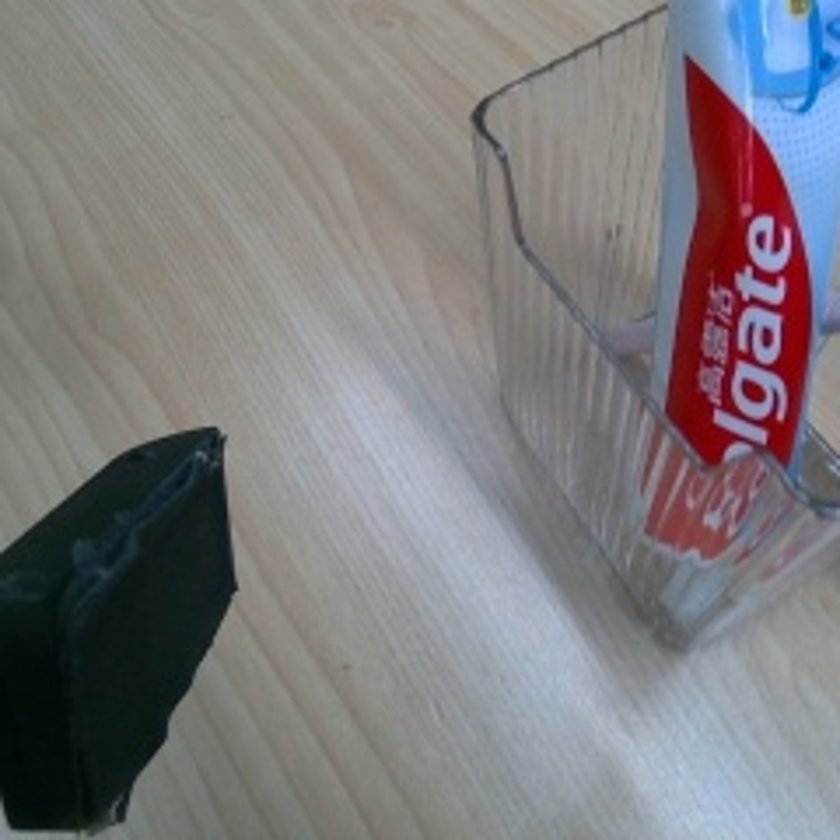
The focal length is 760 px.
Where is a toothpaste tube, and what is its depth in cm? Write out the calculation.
Location: (764, 54)
Edges: (667, 226), (835, 236)
Apparent size = sqrt((835 - 667)**2 + (236 - 226)**2) = 168 px
Physical size ~ 3.5 cm
Depth = focal length * physical size / apparent size = 760 * 3.5 / 168 = 15.8 cm
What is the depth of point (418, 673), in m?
0.202
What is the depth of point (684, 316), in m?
0.170
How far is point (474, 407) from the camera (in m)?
0.244
